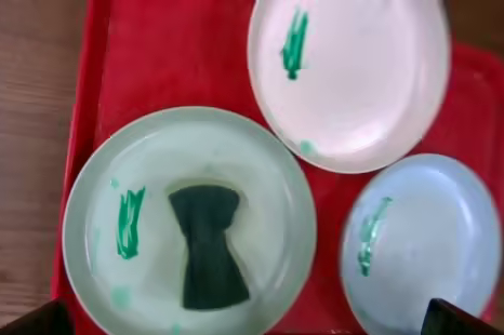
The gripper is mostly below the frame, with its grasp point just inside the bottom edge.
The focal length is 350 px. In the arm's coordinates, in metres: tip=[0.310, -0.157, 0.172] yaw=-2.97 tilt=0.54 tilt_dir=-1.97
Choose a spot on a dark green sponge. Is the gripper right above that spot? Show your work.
Dark green sponge: at (208, 259)
Going straight down, the gripper lands at: (175, 237)
Offset right in the image ~ 0.021 m
Offset up in the image ~ -0.014 m
Image right, in the arm's axes = (cos(yaw), sin(yaw)) = (cos(-2.97), sin(-2.97)) = (-0.985, -0.171)
Image up, in the arm's axes = (-sin(yaw), cos(yaw)) = (0.171, -0.985)
Move = offset right * image right + offset up * image up = 0.021 * (-0.985, -0.171) + (-0.014) * (0.171, -0.985) = (-0.023, 0.010) m
Target = tip + move = (0.310, -0.157) + (-0.023, 0.010) = (0.287, -0.147) m
Length of the move = sqrt((-0.023)**2 + 0.010**2) = 0.025 m
Lined up (within 0.02 m)? 0.025 >= 0.02, so no
